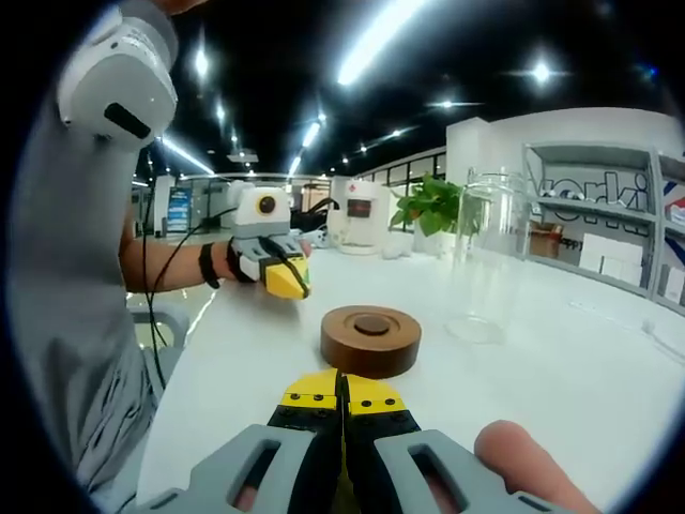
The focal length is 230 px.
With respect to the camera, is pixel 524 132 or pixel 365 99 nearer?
pixel 524 132

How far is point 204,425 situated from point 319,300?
209 millimetres

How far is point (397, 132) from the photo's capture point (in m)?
3.66

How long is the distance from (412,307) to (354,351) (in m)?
0.15

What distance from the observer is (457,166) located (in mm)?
2956

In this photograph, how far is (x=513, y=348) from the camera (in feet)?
0.56

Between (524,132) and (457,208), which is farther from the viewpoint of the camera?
(524,132)

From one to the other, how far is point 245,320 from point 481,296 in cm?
23.0

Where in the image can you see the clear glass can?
[490,257]

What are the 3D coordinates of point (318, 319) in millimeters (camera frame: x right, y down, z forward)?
(-34, 56, 223)

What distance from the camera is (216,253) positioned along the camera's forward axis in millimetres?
307

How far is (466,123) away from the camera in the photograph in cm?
261.9

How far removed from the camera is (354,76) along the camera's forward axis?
191.7 cm

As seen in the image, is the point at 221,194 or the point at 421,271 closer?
the point at 421,271

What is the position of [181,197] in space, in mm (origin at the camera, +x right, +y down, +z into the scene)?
(-4413, -1733, 4474)

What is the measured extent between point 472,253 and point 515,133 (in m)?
3.29

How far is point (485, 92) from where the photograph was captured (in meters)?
1.96

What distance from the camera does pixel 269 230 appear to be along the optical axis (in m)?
0.28
